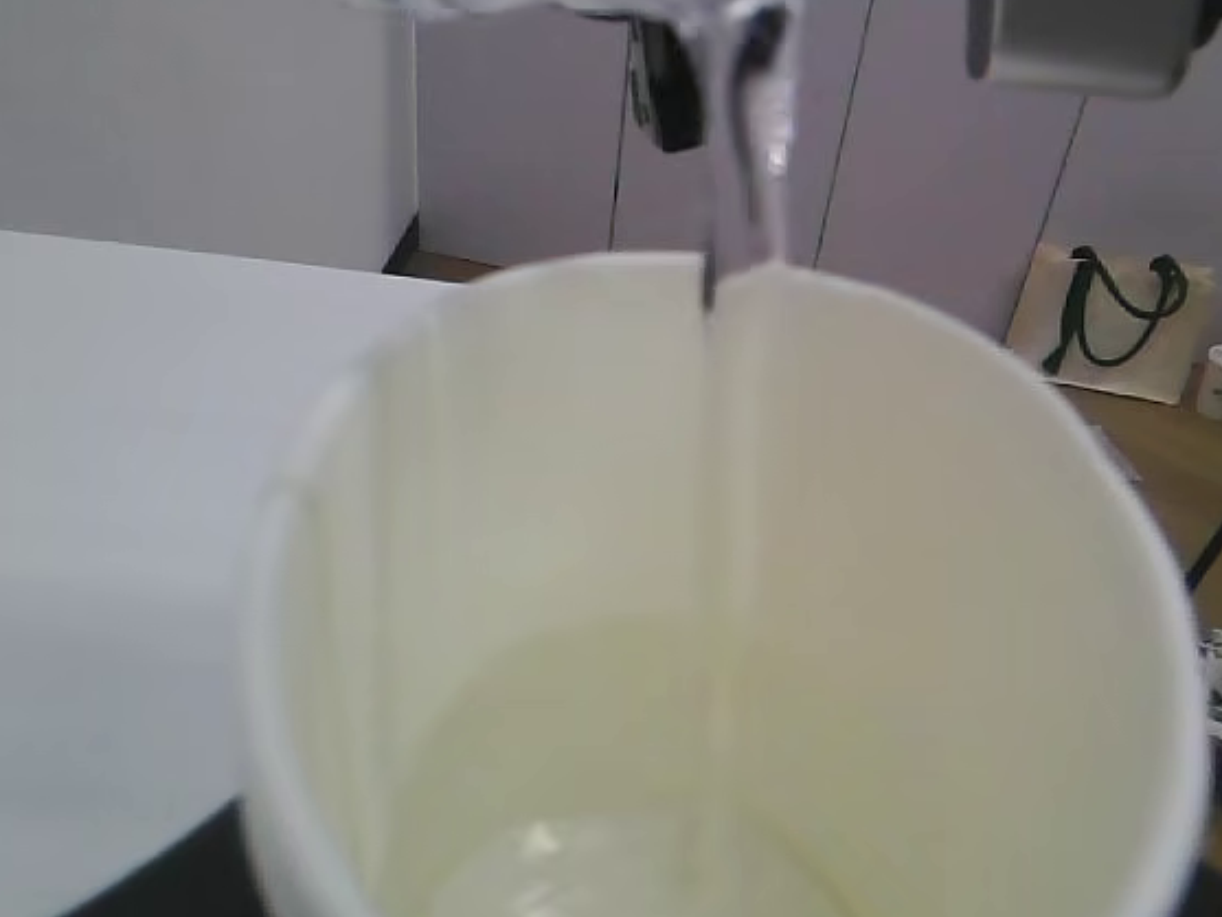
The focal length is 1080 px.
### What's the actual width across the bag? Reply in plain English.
Maybe 0.36 m.

